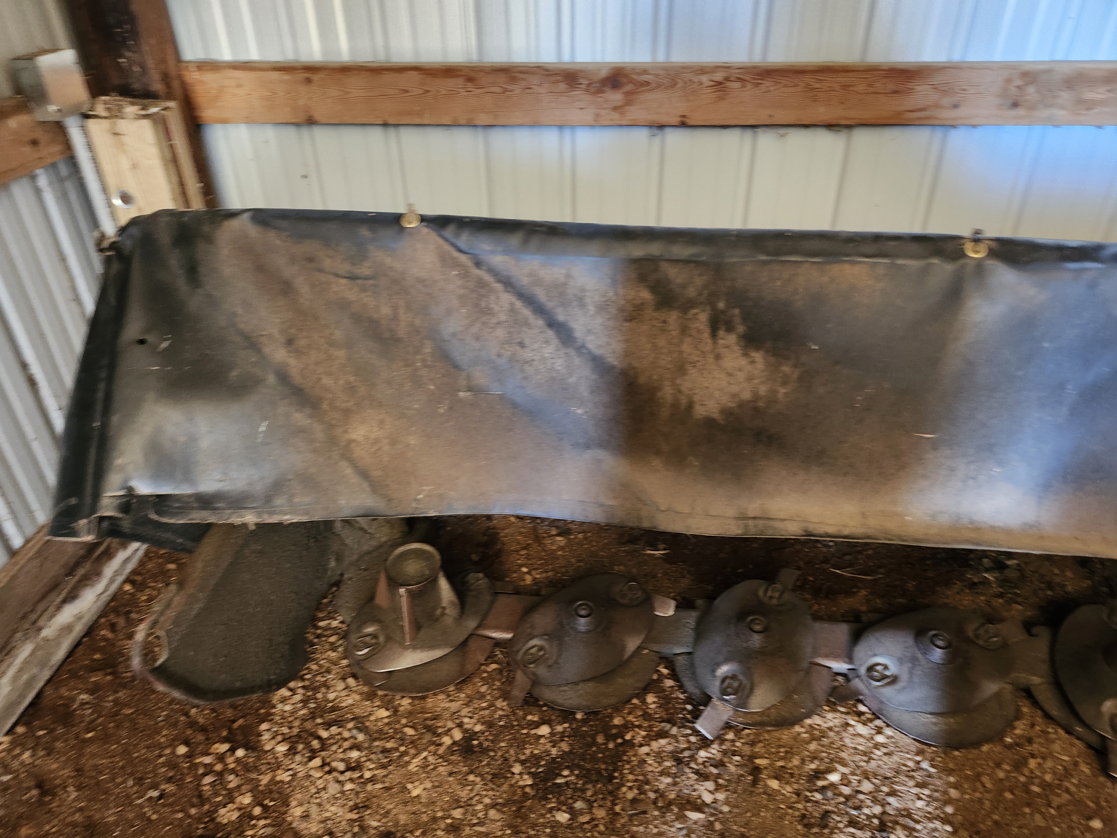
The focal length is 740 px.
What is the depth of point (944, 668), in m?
1.519
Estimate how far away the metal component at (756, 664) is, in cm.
163.4
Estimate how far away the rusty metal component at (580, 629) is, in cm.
167.9
